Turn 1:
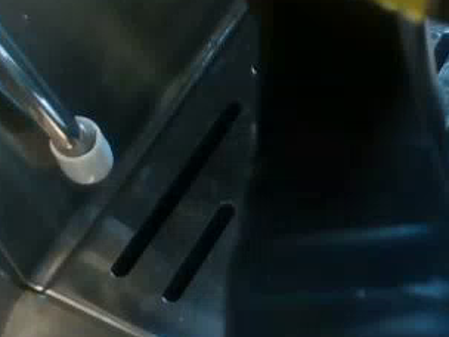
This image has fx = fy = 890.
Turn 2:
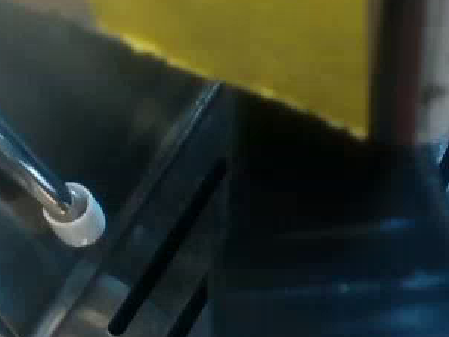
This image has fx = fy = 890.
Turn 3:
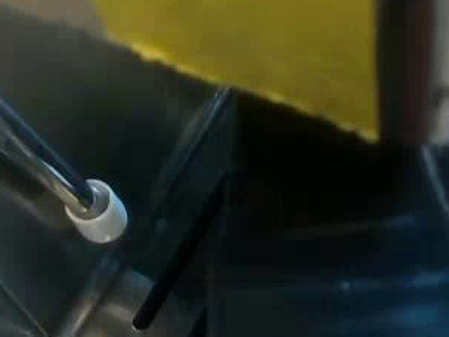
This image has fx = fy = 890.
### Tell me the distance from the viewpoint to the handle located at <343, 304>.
8.2 centimetres

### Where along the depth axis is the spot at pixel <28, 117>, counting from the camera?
21.7 centimetres

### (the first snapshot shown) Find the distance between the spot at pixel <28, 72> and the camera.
20.3 centimetres

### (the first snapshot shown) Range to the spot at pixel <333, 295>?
8.4 centimetres

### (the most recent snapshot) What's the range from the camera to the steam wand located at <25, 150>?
20.7 centimetres

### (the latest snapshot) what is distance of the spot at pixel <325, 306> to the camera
8.2 centimetres

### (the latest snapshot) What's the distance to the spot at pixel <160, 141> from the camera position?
26.6 centimetres

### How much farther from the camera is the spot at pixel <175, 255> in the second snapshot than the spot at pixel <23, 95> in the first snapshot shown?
4.8 centimetres

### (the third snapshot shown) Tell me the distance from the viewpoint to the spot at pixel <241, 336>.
8.3 centimetres

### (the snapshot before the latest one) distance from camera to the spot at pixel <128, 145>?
26.0 centimetres

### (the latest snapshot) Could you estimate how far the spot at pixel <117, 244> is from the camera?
25.6 centimetres

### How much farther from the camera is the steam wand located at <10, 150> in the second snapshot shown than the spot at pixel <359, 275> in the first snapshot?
12.1 centimetres

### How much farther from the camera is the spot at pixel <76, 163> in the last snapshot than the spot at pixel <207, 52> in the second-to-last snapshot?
16.8 centimetres

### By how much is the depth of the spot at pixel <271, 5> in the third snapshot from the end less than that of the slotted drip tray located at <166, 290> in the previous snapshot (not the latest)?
14.3 centimetres

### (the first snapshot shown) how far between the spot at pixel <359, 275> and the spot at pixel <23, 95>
13.7 centimetres

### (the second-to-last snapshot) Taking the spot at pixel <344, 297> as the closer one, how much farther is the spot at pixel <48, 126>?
14.5 centimetres

